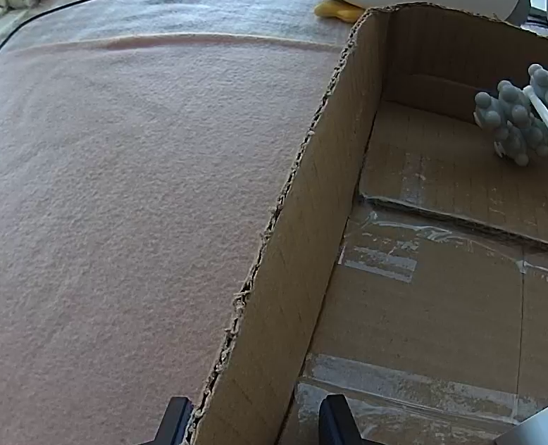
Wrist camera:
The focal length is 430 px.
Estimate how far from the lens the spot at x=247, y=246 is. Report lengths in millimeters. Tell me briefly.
Looks like 174 millimeters.
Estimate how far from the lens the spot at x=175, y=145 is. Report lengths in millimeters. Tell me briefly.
Looks like 217 millimeters.
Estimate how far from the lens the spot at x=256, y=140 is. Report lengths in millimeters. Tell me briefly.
Looks like 216 millimeters.
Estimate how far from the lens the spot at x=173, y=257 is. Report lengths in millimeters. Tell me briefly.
Looks like 172 millimeters.
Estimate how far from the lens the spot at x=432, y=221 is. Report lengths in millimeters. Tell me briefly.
Looks like 175 millimeters.
